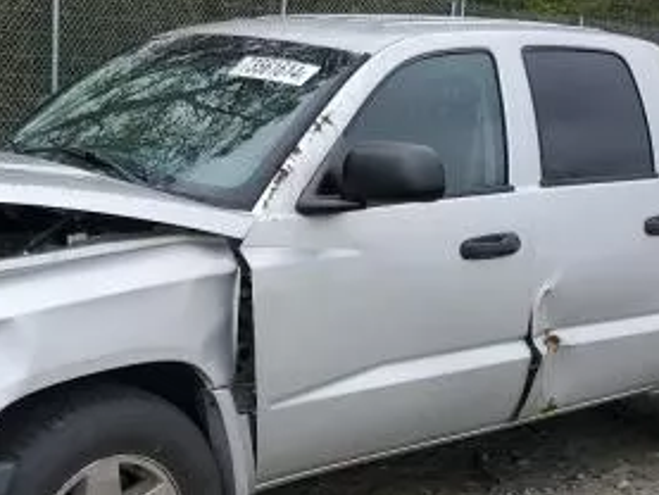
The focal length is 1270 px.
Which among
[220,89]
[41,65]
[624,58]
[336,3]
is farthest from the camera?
[336,3]

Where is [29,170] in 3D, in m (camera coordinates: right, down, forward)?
(-0.82, -0.21, 3.47)

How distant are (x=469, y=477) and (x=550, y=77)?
1.66 meters

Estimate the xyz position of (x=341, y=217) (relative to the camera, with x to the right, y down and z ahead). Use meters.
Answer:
(0.03, -0.08, 3.74)

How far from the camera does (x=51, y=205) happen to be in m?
3.19

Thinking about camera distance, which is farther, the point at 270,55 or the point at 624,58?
the point at 624,58

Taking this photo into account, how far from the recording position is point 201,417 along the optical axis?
138 inches

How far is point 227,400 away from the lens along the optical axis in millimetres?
3489

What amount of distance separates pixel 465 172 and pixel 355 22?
28.3 inches

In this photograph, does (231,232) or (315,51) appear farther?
(315,51)

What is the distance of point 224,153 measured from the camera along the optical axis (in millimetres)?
3840

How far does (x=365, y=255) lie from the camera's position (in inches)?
149

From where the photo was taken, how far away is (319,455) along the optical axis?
382 cm

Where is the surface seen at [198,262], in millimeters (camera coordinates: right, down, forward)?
(-354, 42, 3429)

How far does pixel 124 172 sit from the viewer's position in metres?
3.90

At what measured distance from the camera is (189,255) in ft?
11.2

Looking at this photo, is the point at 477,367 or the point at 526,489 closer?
the point at 477,367

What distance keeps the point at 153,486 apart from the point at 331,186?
3.43 ft

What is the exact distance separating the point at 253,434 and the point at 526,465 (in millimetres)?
2183

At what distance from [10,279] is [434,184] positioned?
1271mm

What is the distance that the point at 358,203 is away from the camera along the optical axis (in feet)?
12.1

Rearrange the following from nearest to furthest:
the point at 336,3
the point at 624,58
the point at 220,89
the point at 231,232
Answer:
the point at 231,232 < the point at 220,89 < the point at 624,58 < the point at 336,3

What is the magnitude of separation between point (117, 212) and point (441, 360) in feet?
4.28
